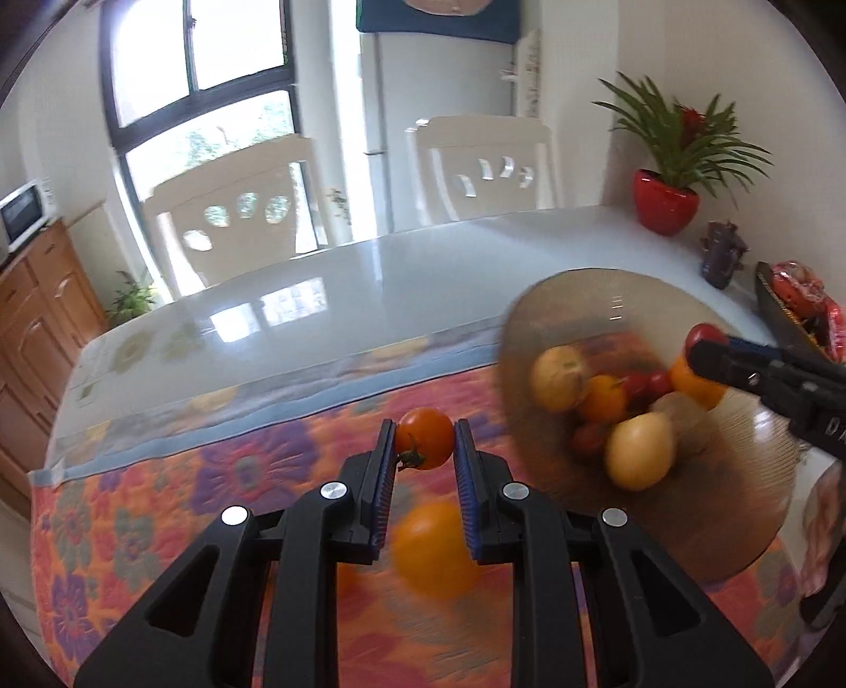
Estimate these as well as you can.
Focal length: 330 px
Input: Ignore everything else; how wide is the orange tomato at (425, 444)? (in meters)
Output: 0.021
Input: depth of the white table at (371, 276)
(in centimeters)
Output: 40.3
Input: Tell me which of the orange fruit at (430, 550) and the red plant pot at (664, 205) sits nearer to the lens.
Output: orange fruit
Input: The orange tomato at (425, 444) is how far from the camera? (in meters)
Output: 0.108
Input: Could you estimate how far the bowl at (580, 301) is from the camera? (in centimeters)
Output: 26.9
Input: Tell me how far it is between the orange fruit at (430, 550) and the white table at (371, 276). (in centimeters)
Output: 33.4
